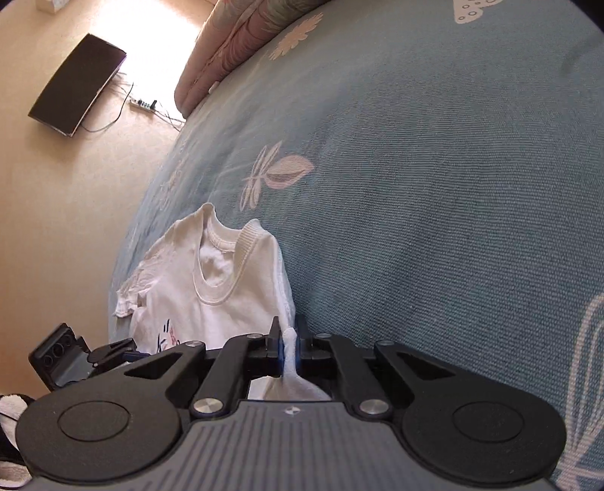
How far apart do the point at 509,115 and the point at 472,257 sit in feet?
0.250

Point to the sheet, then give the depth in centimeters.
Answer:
(415, 170), 12.9 centimeters

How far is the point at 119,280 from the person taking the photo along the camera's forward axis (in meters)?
0.916

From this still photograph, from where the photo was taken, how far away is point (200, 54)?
800 mm

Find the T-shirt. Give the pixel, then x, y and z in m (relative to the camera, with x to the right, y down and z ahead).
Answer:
[211,302], at (-0.072, 0.038, 0.242)

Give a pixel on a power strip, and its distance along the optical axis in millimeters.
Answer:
(145,105), 1583 millimeters

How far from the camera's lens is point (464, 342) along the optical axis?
0.087m

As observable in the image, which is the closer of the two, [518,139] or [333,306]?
[518,139]

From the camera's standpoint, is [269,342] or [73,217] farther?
[73,217]

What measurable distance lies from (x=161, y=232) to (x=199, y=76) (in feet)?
2.771

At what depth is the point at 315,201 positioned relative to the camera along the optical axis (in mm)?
184

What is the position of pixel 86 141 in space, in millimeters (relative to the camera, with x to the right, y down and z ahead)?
(-1409, -809, 1416)

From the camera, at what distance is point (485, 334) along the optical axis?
8.1 cm

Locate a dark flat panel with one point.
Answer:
(77, 83)

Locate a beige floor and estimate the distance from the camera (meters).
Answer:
(56, 208), 1.373 meters

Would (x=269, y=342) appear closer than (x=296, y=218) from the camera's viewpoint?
Yes

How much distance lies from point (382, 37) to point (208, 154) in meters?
0.375

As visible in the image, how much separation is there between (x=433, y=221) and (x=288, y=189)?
0.413ft

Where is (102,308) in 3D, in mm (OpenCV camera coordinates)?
(-1349, 342, 1645)

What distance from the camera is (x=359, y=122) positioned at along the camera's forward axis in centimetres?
17.6

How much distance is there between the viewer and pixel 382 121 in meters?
0.159

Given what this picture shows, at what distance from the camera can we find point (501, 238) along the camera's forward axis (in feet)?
0.285
